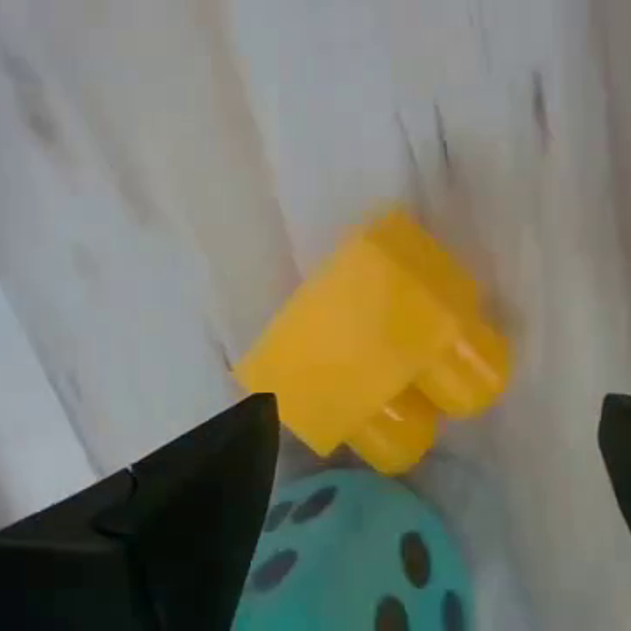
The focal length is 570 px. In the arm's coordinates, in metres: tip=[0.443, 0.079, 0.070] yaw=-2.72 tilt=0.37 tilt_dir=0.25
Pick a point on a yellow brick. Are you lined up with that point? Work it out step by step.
Yellow brick: at (375, 342)
Where the gripper would land: (494, 348)
Offset right in the image ≈ -0.029 m
Offset up in the image ≈ 0.001 m
Image right, in the arm's axes = (cos(yaw), sin(yaw)) = (cos(-2.72), sin(-2.72)) = (-0.912, -0.409)
Image up, in the arm's axes = (-sin(yaw), cos(yaw)) = (0.409, -0.912)
Move = offset right * image right + offset up * image up = -0.029 * (-0.912, -0.409) + 0.001 * (0.409, -0.912) = (0.027, 0.011) m
Target = tip + move = (0.443, 0.079) + (0.027, 0.011) = (0.470, 0.090) m
Distance to move = sqrt(0.027^2 + 0.011^2) = 0.029 m
Lined up (within 0.02 m)? 0.029 >= 0.02, so no
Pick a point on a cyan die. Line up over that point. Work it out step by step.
Cyan die: at (354, 544)
Where the gripper would land: (494, 348)
Offset right in the image ≈ -0.039 m
Offset up in the image ≈ -0.067 m
Image right, in the arm's axes = (cos(yaw), sin(yaw)) = (cos(-2.72), sin(-2.72)) = (-0.912, -0.409)
Image up, in the arm's axes = (-sin(yaw), cos(yaw)) = (0.409, -0.912)
Move = offset right * image right + offset up * image up = -0.039 * (-0.912, -0.409) + (-0.067) * (0.409, -0.912) = (0.008, 0.077) m
Target = tip + move = (0.443, 0.079) + (0.008, 0.077) = (0.451, 0.156) m
Distance to move = sqrt(0.008^2 + 0.077^2) = 0.077 m
Lined up before the move (within 0.02 m)? 0.077 >= 0.02, so no
